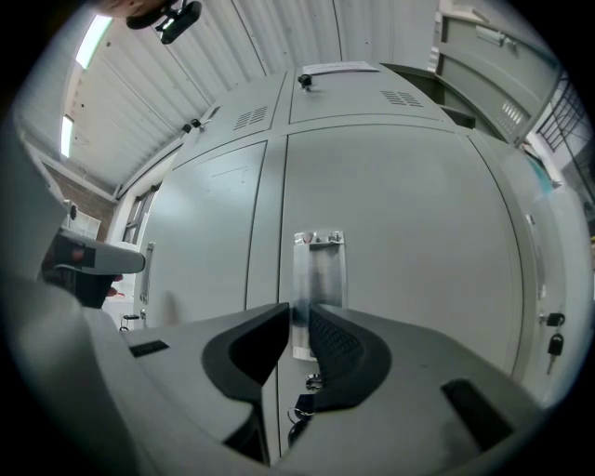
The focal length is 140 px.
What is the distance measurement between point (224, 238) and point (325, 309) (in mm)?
124

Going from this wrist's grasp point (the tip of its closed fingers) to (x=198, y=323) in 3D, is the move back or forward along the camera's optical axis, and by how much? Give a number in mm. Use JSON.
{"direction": "back", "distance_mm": 46}

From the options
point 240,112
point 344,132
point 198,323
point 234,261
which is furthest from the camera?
point 240,112

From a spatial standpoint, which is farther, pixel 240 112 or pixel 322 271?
pixel 240 112

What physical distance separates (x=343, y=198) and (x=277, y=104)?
259mm

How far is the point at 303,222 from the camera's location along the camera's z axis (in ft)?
0.419

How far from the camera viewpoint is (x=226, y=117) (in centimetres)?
26.1

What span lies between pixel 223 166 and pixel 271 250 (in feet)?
0.523

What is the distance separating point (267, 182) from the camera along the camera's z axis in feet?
0.502

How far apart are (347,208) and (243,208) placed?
0.362 feet

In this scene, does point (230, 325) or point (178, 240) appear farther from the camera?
point (178, 240)

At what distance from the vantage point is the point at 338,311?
87 millimetres

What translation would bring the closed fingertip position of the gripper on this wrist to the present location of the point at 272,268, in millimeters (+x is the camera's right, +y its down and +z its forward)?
(-16, -23, 15)

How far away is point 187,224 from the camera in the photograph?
0.554 feet

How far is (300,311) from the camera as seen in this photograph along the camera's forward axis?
115 millimetres

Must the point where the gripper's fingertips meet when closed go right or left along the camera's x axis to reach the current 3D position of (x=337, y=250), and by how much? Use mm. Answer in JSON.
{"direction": "right", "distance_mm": 42}

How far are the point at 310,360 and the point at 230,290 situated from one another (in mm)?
102

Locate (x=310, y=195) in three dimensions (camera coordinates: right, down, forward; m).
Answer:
(0.012, -0.038, 0.134)

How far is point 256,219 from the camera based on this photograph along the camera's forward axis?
0.141 m

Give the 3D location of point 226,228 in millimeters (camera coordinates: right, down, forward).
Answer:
(-81, -6, 148)

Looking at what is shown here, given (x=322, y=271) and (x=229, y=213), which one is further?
(x=229, y=213)

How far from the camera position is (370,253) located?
10.6 centimetres

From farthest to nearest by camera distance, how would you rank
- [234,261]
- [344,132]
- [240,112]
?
[240,112], [344,132], [234,261]

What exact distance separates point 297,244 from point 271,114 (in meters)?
0.248

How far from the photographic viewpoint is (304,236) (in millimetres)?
126

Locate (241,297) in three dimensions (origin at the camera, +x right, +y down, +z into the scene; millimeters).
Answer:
(-54, 59, 120)

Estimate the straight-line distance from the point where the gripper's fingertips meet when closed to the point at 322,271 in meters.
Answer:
0.037
